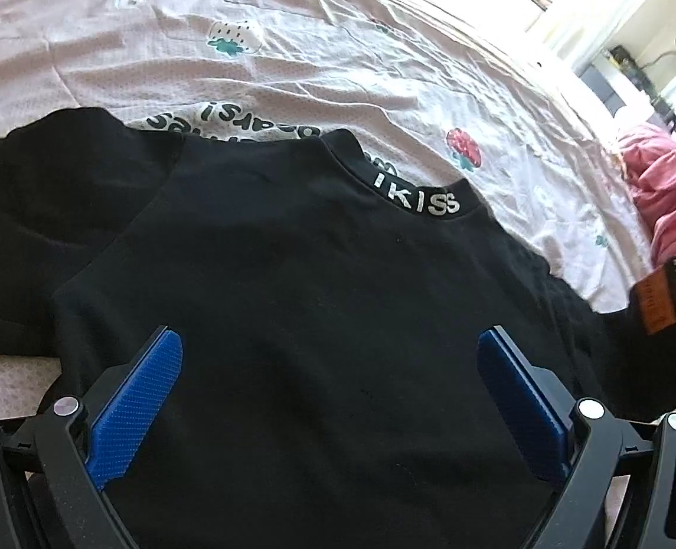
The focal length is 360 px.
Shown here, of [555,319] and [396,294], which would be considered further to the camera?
[555,319]

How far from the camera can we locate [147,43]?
0.251 meters

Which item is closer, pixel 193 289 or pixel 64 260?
pixel 64 260

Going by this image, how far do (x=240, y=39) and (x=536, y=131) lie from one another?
20.48 inches

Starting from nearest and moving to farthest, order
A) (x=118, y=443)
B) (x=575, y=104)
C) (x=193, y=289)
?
(x=118, y=443)
(x=193, y=289)
(x=575, y=104)

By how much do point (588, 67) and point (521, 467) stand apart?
3.321 meters

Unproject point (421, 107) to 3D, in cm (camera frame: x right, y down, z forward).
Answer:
(10.2, -19.9, 39.8)

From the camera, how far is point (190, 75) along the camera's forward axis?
0.834ft

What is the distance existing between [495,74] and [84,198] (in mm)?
707

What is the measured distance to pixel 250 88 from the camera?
264mm

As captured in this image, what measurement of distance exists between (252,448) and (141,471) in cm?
5.2

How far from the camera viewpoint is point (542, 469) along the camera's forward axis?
67mm

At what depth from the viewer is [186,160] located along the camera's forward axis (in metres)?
0.211

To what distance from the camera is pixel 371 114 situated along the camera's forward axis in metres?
0.328

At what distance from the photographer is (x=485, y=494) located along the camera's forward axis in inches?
7.47

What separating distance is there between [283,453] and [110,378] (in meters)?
0.101

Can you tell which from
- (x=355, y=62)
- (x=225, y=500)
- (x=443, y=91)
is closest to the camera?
(x=225, y=500)

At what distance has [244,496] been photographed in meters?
0.136

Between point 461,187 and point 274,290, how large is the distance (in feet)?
0.703

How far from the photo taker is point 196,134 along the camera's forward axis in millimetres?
225

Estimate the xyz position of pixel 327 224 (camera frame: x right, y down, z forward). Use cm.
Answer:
(-0.7, -3.3, 23.7)

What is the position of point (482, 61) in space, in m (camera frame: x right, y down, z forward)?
(0.288, -0.407, 0.581)

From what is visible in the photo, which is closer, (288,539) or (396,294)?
(288,539)
